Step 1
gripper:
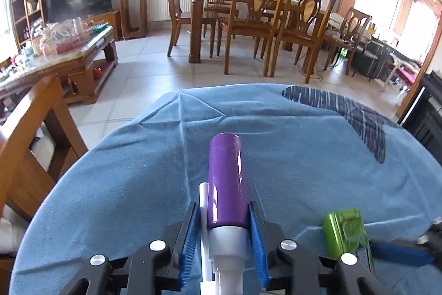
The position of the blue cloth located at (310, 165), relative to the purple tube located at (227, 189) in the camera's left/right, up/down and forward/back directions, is 73 mm right, 12 mm up and 47 mm forward.
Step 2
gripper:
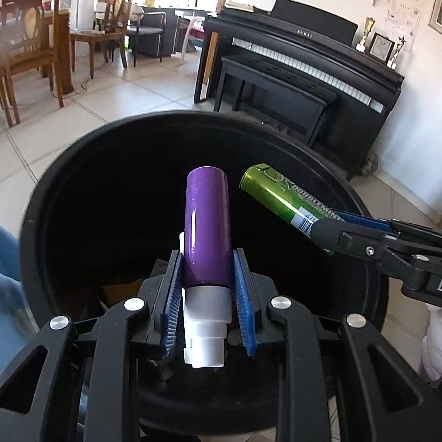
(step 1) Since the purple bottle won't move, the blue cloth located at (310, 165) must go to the left in the image to meet it.
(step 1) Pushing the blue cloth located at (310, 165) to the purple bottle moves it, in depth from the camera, closer
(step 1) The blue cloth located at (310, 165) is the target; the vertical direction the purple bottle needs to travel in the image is up.
